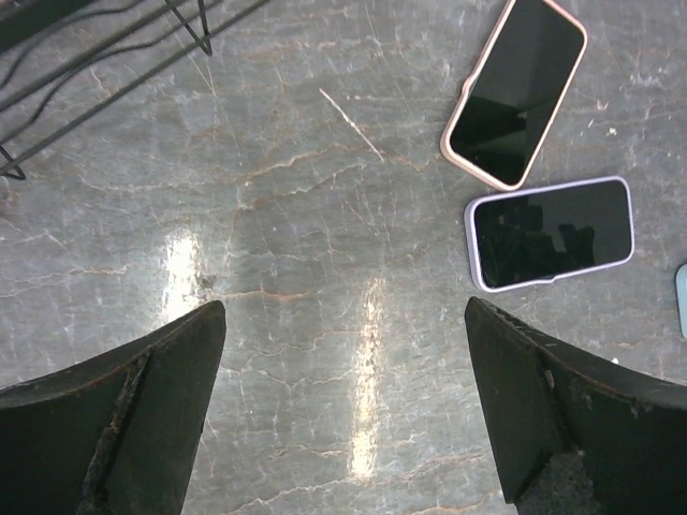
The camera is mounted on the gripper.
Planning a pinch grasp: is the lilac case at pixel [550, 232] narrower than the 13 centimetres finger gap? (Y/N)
Y.
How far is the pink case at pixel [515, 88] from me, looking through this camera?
Around 32.8 centimetres.
